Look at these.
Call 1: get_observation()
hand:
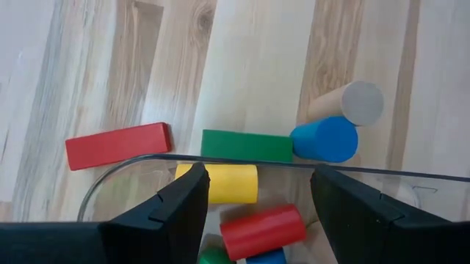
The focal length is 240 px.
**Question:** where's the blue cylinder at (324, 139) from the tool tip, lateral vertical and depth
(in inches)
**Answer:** right 1.8 in / up 0.1 in / forward 1.7 in

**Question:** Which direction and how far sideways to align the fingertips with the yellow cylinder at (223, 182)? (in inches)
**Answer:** left 0.8 in

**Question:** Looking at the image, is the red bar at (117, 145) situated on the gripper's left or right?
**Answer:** left

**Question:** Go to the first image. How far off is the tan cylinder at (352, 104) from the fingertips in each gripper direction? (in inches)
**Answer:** right 2.5 in / up 0.8 in / forward 2.1 in

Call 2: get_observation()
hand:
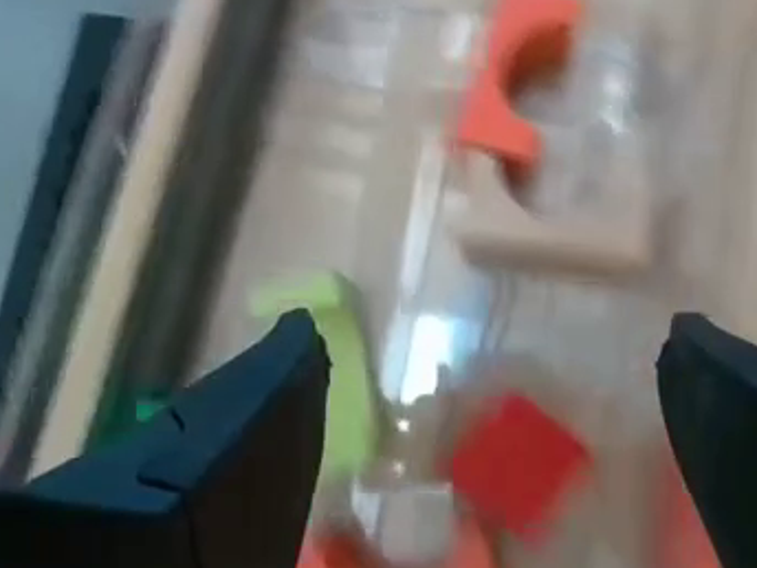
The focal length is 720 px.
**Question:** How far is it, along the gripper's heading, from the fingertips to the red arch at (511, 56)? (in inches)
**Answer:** about 5.9 in

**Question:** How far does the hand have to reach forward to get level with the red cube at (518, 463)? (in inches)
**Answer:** about 2.2 in

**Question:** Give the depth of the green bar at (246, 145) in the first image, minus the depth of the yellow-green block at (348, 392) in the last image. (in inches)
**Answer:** -1.7 in

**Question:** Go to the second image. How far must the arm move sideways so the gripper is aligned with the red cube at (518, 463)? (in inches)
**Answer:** right 0.5 in

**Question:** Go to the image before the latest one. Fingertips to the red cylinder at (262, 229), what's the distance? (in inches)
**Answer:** about 3.3 in

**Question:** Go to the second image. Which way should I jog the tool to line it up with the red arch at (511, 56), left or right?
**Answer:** right

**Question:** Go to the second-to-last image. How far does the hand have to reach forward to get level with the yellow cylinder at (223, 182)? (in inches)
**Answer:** about 2.1 in

